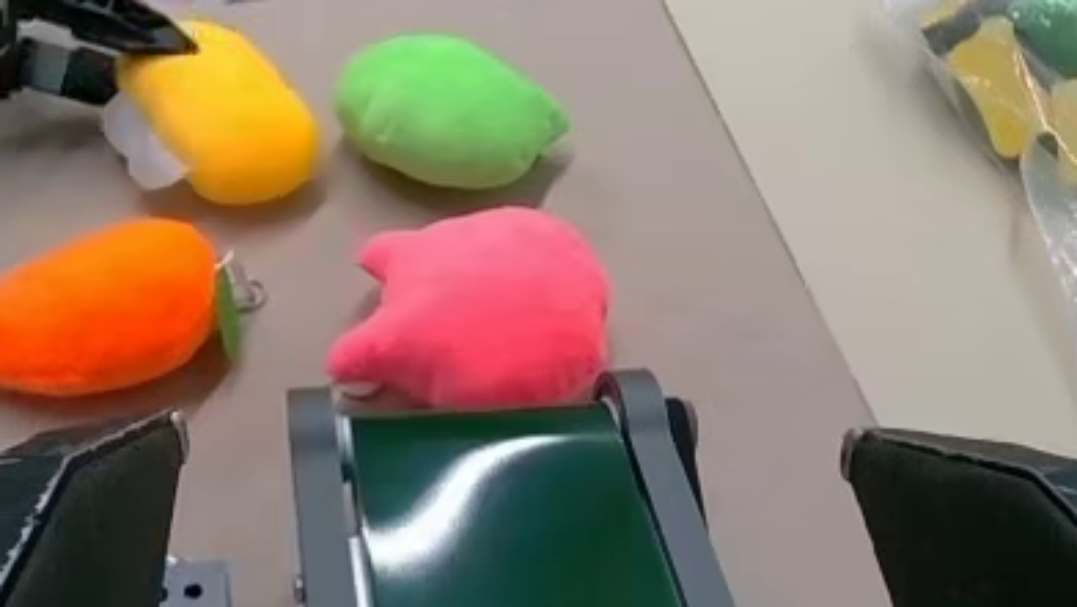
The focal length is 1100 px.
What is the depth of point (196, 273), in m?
0.390
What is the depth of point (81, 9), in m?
0.450
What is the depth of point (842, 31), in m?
0.620
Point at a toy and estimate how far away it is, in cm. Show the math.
Pixel: (490, 319)
Opposite edges: (377, 308), (605, 308)
Apparent size = 605 - 377 = 228 px
True size ~ 8.4 cm
Depth = focal length * true size / apparent size = 1100 * 8.4 / 228 = 40.5 cm
